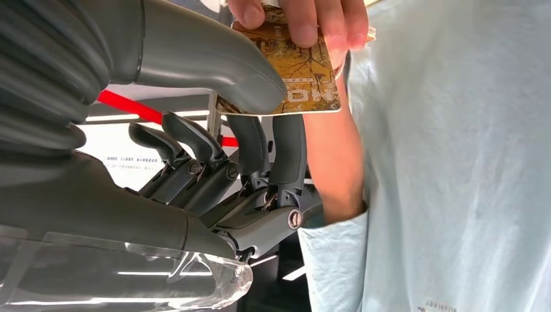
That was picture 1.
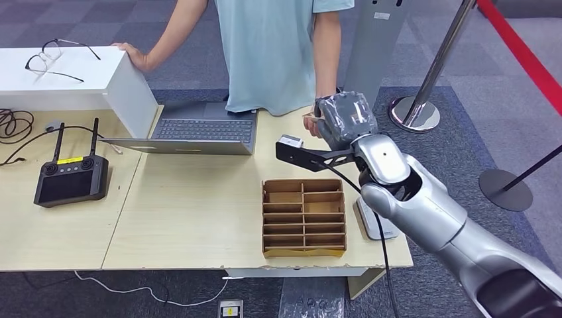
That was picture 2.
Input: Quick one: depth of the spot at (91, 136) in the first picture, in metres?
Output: 3.34
